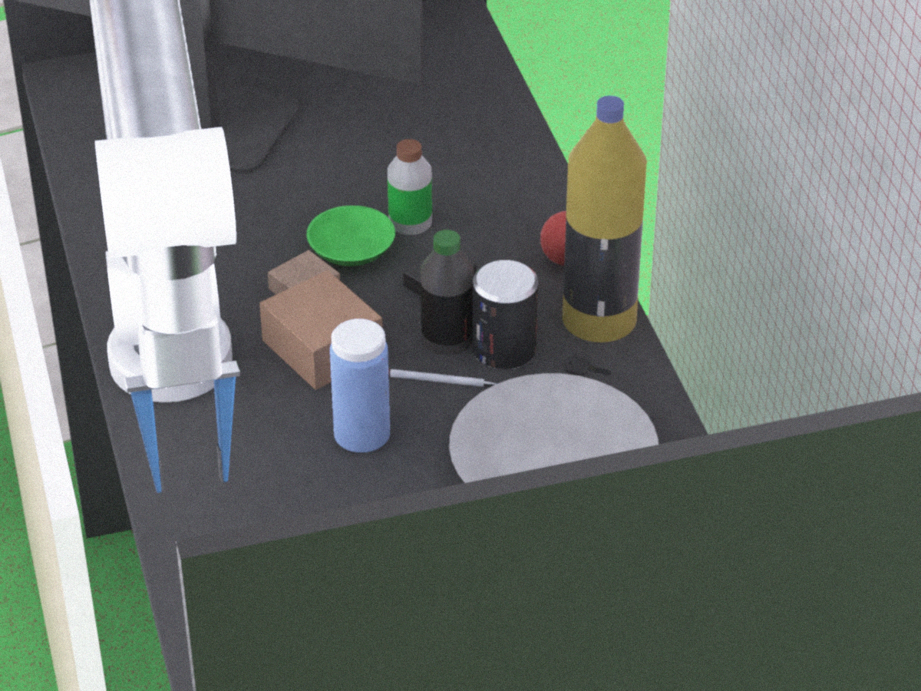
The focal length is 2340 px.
how far apart the bowl at [351, 235] and the pen at [440, 378]
Answer: 0.29 m
Give me the depth of the point at [571, 369].
Answer: 2.70 m
Report the depth value at the plate at [544, 425].
Answer: 2.63 m
